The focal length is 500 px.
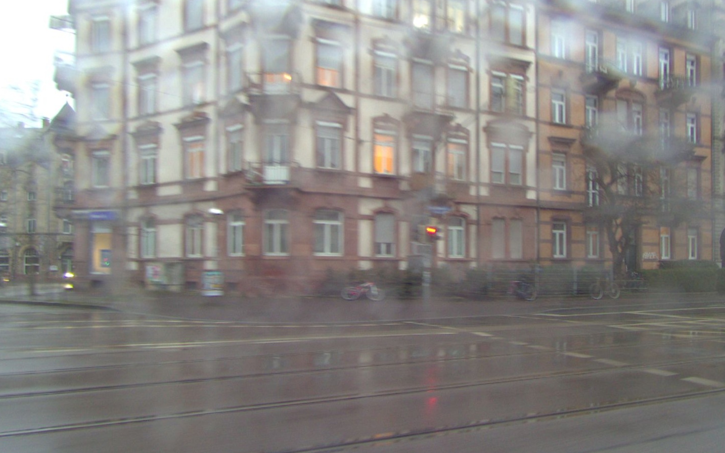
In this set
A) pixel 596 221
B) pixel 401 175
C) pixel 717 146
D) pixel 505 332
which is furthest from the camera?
pixel 717 146

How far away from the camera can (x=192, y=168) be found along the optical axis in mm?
25181

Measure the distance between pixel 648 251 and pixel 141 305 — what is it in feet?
95.4

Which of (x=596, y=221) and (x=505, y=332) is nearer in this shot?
(x=505, y=332)

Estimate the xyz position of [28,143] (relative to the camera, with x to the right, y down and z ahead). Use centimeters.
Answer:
(-1649, -395, 2443)

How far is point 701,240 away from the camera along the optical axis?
110ft

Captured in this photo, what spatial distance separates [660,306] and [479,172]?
1052cm

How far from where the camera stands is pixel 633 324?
12.7 m

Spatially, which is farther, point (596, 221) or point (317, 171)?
point (596, 221)

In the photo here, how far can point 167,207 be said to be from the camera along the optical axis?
83.2 feet

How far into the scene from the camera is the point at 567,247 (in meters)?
28.4

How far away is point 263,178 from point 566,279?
1408 centimetres

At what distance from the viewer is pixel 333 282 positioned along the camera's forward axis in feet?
71.8

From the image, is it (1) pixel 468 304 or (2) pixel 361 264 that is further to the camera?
(2) pixel 361 264

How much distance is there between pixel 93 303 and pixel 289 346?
1310cm

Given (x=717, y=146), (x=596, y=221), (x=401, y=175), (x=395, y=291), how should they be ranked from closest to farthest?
1. (x=395, y=291)
2. (x=401, y=175)
3. (x=596, y=221)
4. (x=717, y=146)

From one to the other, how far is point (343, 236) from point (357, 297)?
3.18 m

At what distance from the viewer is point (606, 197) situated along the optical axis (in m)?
24.9

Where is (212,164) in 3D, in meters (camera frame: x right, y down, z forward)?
(-7.27, -2.87, 24.12)

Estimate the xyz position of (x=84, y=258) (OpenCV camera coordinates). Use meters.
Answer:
(-15.36, 1.68, 27.05)

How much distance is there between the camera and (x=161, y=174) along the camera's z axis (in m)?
25.7

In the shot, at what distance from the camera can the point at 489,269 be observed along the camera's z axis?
70.3 feet

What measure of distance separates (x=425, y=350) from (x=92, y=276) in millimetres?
19551
